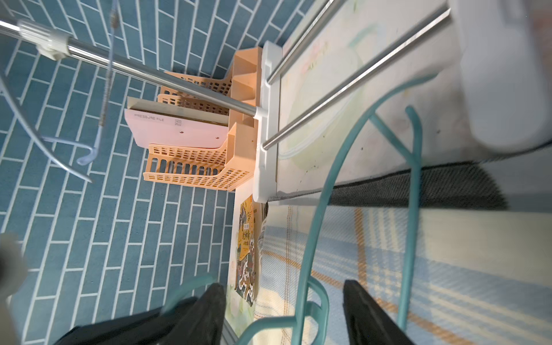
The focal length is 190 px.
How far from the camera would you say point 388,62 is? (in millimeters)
224 millimeters.

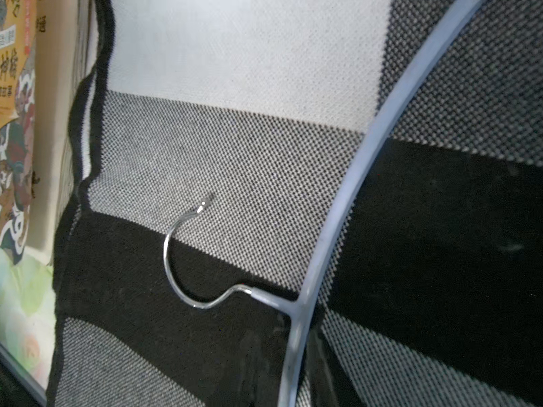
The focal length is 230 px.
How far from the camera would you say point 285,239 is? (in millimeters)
107 millimeters.

